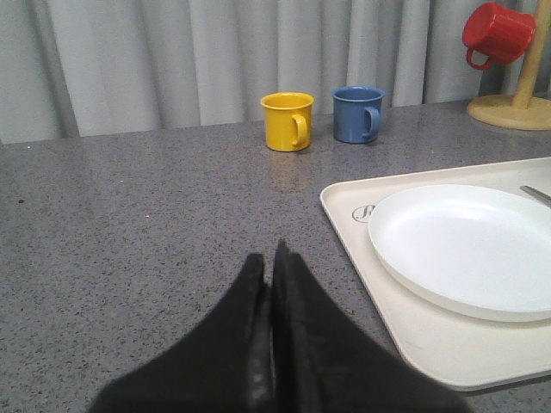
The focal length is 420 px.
point (532, 101) z distance from camera ... 28.3 inches.
point (152, 113) ↔ point (304, 107) distance ... 11.0 inches.
far object point (195, 259) vs point (57, 316) ... Point (195, 259).
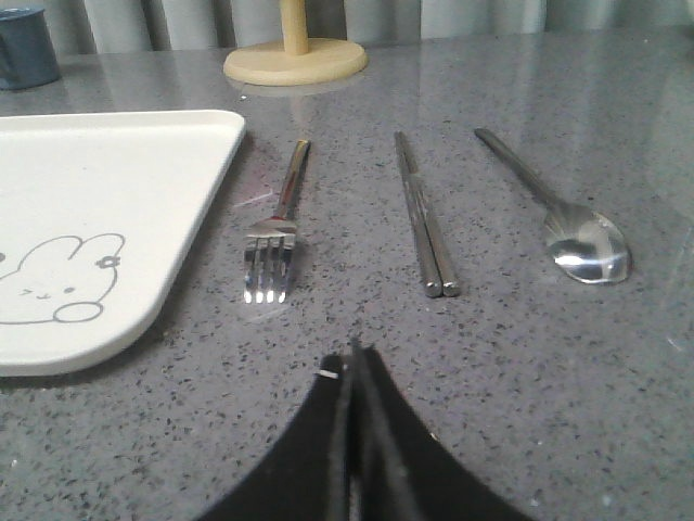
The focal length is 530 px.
point (143, 487) z distance from camera ... 6.4 inches.
point (270, 434) ↔ point (298, 205) distance ... 6.2 inches.
far object point (20, 455) vs point (266, 67) ... Point (266, 67).
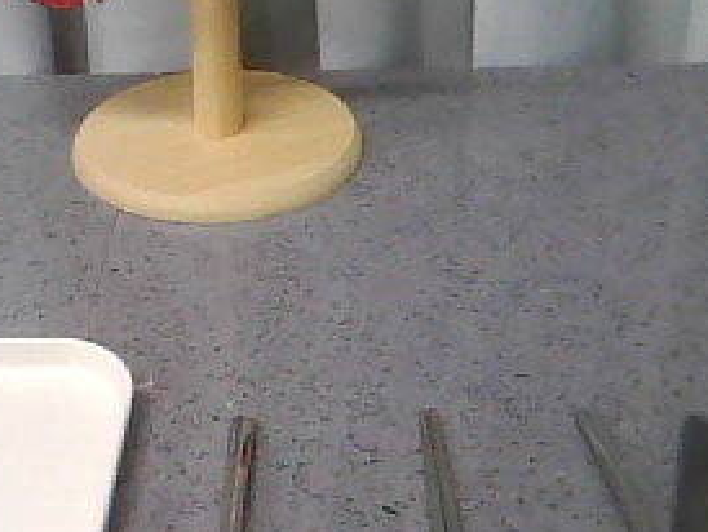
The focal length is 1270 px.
point (481, 435) z distance from camera ... 18.7 inches.
point (605, 58) ↔ point (523, 83) distance ... 2.4 inches.
far object point (608, 525) vs point (613, 11) ... Point (613, 11).
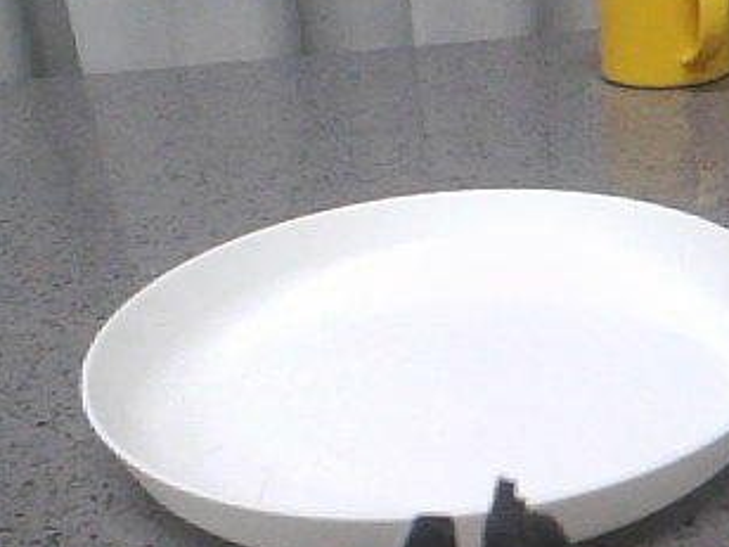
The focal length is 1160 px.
point (235, 408) z distance from camera ... 12.4 inches.
point (235, 408) ↔ point (207, 394) distance ... 0.4 inches.
far object point (621, 202) vs point (195, 245) ... Point (195, 245).
